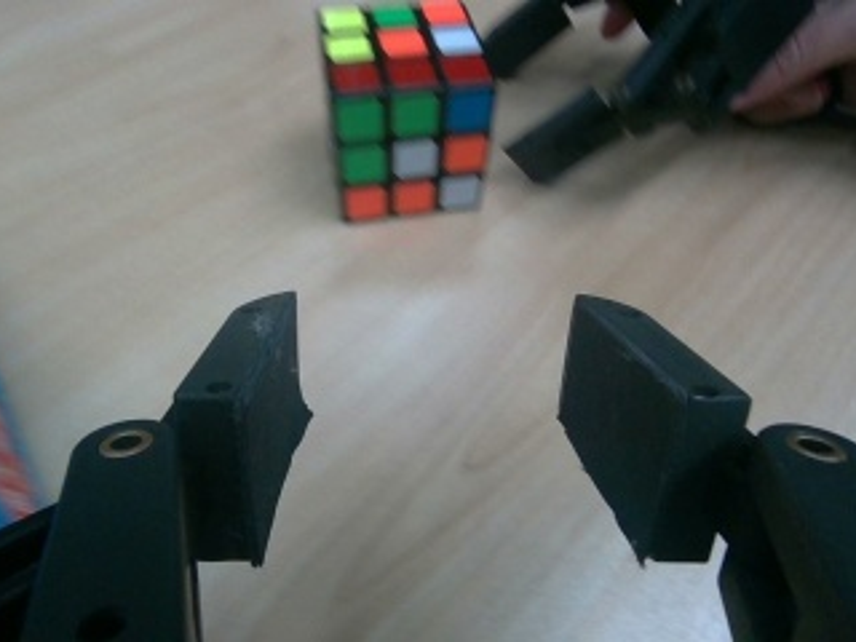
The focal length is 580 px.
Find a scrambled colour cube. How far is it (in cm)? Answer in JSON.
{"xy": [410, 78], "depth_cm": 18.9}
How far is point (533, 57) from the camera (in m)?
0.28
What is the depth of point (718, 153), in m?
0.25
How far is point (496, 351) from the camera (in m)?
0.20
